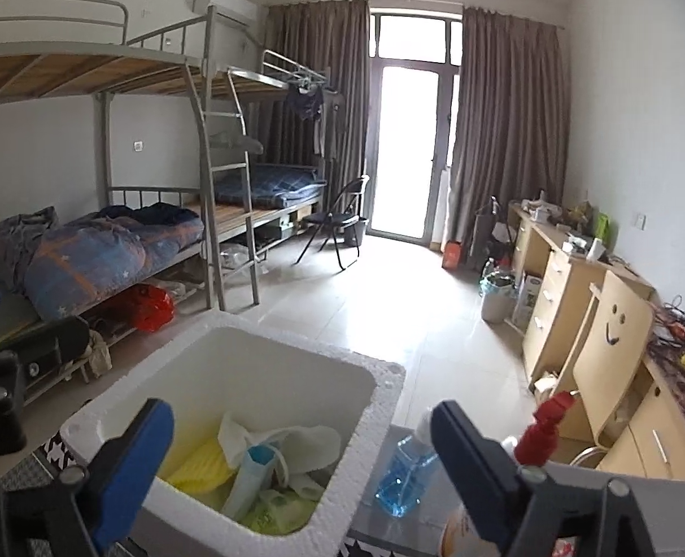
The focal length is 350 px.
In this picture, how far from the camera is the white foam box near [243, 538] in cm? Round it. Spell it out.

Eleven centimetres

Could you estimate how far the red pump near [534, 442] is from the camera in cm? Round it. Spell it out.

Seventeen centimetres

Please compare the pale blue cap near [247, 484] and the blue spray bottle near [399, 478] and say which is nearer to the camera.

The pale blue cap

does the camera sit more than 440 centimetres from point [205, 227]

No

